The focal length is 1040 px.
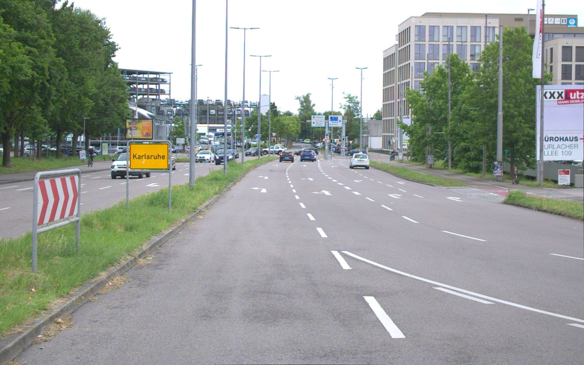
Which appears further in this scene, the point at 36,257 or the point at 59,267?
the point at 36,257

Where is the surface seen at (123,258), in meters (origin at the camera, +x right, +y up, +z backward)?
(-2.18, -1.03, -13.58)

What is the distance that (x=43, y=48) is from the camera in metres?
62.8

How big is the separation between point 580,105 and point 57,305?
52415 mm

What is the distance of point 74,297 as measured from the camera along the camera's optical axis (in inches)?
411

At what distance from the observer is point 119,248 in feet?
48.0

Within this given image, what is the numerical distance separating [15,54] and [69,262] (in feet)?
157

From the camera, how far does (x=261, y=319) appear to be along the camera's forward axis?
10.2 metres

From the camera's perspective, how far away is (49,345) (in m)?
8.59

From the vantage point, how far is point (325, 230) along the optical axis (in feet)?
76.9

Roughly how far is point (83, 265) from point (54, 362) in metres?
4.77

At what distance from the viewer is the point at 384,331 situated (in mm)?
9637

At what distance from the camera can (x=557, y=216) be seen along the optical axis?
110 ft

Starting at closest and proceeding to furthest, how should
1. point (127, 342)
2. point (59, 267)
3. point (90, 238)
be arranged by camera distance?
point (127, 342)
point (59, 267)
point (90, 238)

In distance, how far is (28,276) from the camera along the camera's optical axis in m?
11.4

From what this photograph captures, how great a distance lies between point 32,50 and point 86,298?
52.4 meters

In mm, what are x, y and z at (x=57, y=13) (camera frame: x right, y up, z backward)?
(-17481, 12390, -78465)

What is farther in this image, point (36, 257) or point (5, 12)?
point (5, 12)

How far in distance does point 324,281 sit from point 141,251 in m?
3.04

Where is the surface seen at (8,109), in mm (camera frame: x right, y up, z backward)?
(-17996, 4428, -66664)

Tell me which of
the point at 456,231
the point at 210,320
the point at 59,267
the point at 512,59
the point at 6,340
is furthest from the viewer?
the point at 512,59

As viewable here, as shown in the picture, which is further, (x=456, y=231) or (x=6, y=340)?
(x=456, y=231)

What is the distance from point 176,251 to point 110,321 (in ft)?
24.2
